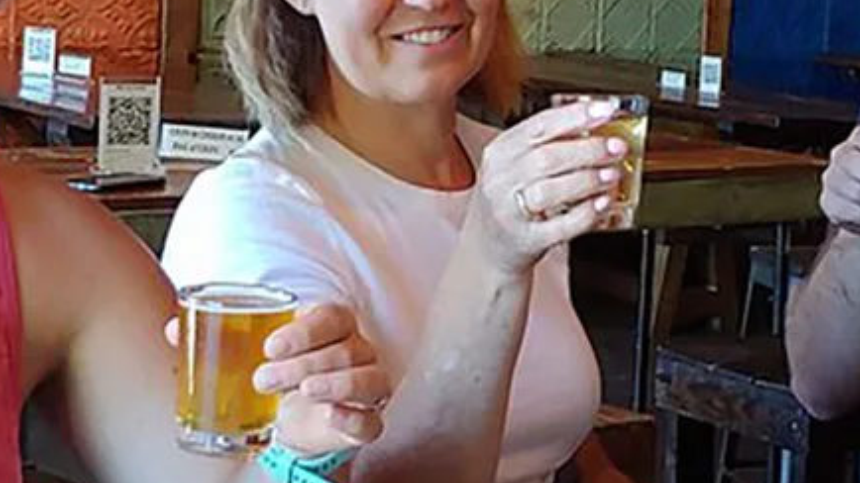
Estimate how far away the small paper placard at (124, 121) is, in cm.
431.2
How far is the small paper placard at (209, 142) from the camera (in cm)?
455.9
